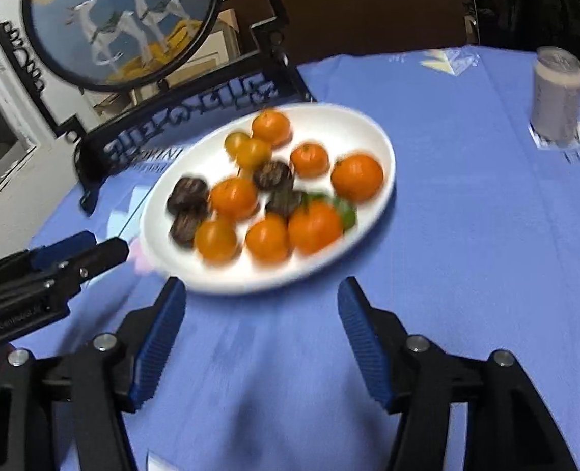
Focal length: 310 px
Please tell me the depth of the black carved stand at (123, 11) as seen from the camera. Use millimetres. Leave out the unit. 292
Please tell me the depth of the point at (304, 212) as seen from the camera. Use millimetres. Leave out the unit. 230
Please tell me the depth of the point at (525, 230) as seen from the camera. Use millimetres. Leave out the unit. 202
